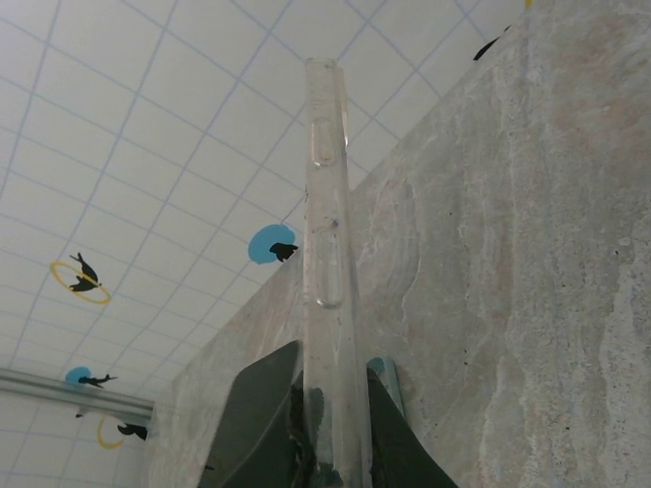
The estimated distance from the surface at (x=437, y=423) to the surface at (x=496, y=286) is 10.8 cm.
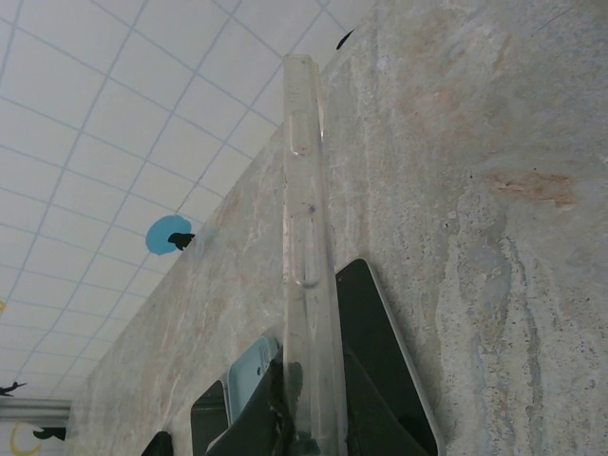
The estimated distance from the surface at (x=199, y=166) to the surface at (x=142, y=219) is 12.7 cm.
